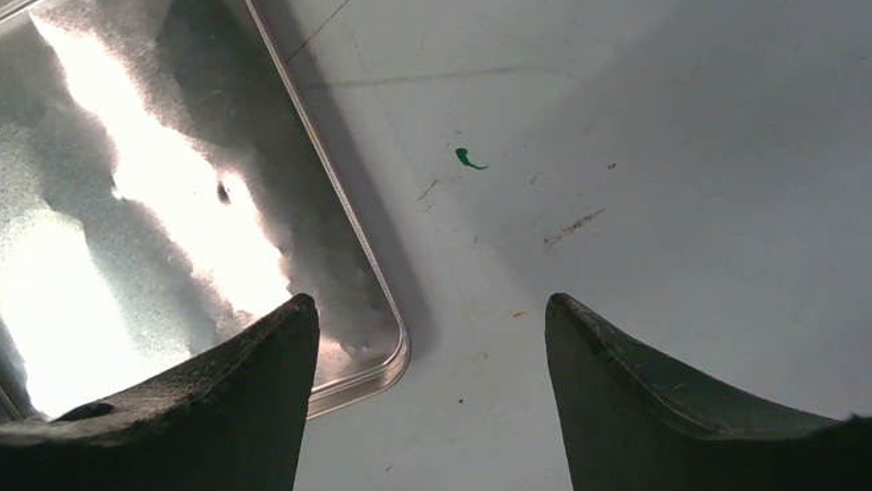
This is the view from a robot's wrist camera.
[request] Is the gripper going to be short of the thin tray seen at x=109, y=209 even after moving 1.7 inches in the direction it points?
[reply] Yes
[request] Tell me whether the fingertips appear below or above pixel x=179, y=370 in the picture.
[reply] The fingertips appear above pixel x=179, y=370 in the picture.
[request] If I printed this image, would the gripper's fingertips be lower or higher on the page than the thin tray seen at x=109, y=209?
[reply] The gripper's fingertips are lower in the image.
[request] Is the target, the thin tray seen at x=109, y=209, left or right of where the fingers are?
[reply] Left for the thin tray seen at x=109, y=209.
